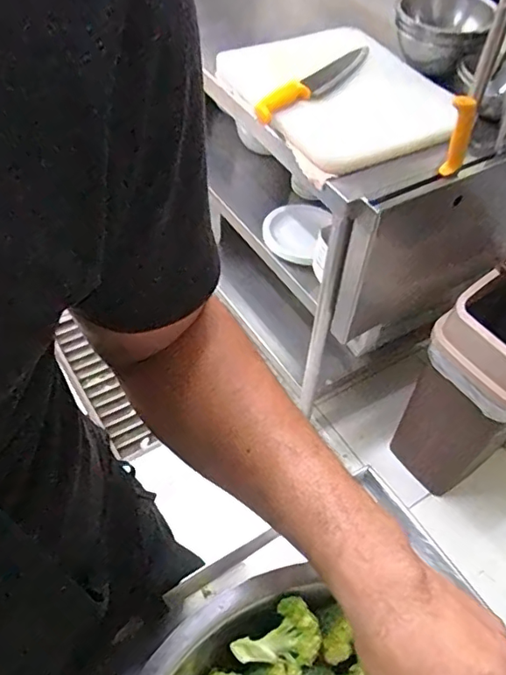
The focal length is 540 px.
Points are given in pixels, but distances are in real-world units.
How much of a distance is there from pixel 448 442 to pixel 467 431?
6.6cm

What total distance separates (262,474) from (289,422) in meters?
0.04

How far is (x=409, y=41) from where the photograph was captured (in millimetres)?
1109

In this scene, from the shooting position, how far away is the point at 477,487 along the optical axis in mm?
1537

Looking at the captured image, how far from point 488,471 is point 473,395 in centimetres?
59.6

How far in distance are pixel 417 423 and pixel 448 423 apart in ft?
0.30

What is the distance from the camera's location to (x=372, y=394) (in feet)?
4.92

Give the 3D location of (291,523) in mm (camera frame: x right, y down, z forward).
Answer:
(24, 113, 316)

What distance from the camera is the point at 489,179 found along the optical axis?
131.9 centimetres

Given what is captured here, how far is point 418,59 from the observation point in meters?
1.10

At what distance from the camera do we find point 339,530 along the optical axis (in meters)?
0.30

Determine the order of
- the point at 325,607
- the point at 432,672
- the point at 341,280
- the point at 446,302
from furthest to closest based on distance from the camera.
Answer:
the point at 446,302 > the point at 341,280 > the point at 325,607 > the point at 432,672

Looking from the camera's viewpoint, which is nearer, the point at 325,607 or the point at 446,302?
the point at 325,607

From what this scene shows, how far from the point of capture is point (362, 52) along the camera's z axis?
1.14m

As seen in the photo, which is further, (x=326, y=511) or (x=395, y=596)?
(x=326, y=511)

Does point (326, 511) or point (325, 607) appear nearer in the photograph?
point (326, 511)

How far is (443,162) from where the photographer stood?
2.977 feet

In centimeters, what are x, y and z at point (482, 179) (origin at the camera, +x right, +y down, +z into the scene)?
(56.6, -38.6, 132.6)

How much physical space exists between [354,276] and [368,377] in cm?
57.9

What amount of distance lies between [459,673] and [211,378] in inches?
8.83

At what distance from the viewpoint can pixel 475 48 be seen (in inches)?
39.51

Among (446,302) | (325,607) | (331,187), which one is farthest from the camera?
(446,302)

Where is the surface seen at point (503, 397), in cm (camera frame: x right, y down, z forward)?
(50.1, 12.1, 103.5)
